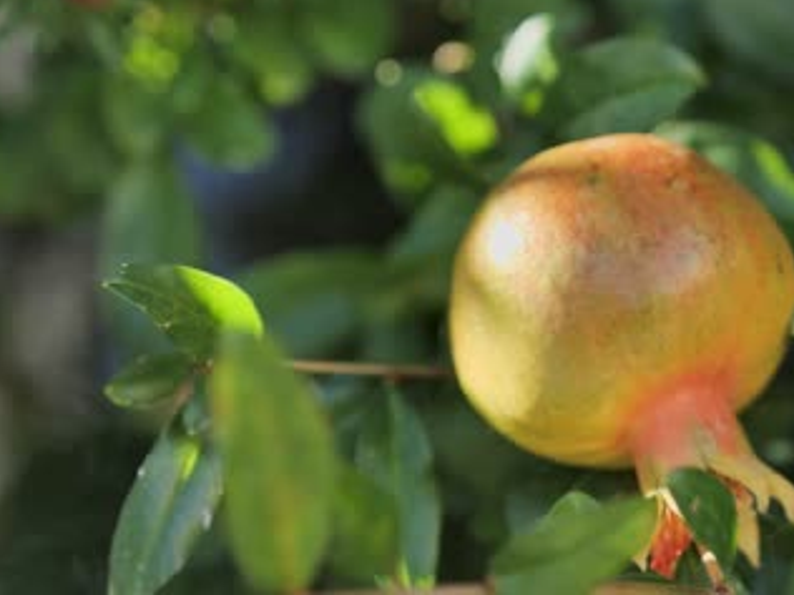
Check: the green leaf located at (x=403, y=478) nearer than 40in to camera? yes
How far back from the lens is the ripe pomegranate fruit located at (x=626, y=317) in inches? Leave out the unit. 19.6
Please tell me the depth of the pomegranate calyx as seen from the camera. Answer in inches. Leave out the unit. 20.2
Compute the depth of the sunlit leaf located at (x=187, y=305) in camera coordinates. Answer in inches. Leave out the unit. 20.1
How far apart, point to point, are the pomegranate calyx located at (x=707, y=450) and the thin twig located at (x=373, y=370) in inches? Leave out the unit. 3.9
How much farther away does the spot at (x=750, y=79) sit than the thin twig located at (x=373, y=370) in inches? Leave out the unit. 6.1
